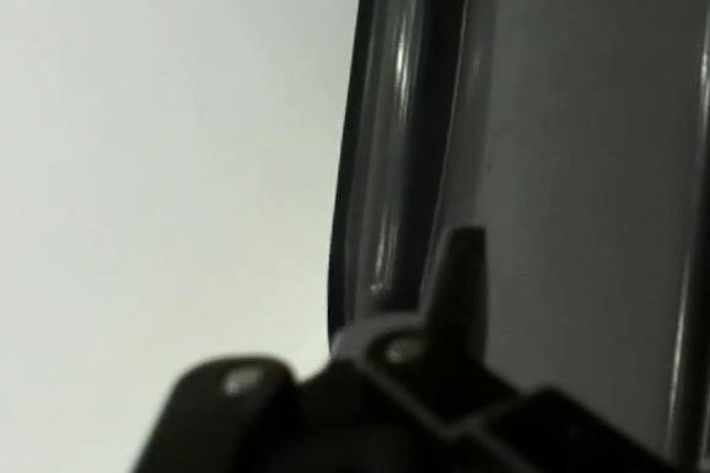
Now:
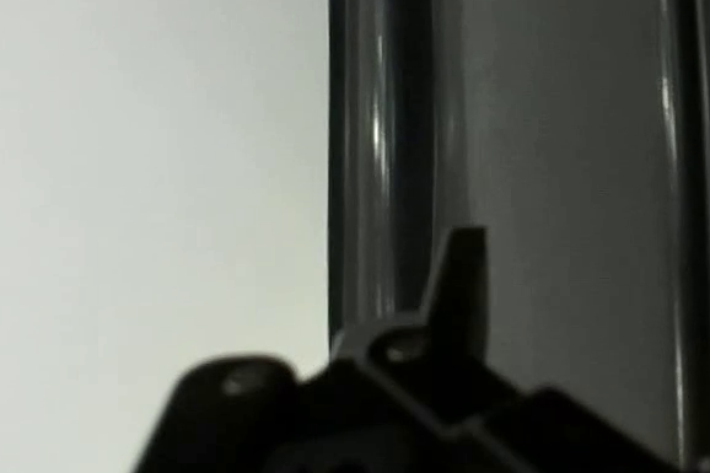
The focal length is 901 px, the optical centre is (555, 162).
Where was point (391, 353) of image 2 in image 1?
on the gripper
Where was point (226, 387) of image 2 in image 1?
on the gripper
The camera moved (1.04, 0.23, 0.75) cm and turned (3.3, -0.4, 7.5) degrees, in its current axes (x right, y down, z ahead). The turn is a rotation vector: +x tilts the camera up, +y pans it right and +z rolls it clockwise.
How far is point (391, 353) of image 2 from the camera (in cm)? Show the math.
Same point in image 1: it moves with the camera, so can't triangulate
Depth ≈ 11.4 cm
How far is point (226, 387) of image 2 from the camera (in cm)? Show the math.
Same point in image 1: it moves with the camera, so can't triangulate
Depth ≈ 10.5 cm
